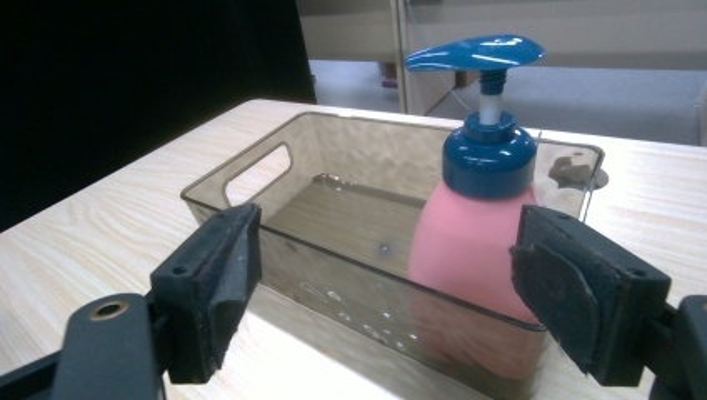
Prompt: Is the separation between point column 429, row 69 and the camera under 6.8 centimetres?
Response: no

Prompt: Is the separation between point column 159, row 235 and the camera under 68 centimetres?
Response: yes

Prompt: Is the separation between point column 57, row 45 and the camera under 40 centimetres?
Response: no

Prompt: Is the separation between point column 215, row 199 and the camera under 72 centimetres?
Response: yes

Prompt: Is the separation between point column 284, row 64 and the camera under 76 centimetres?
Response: no

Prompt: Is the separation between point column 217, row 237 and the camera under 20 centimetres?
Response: yes

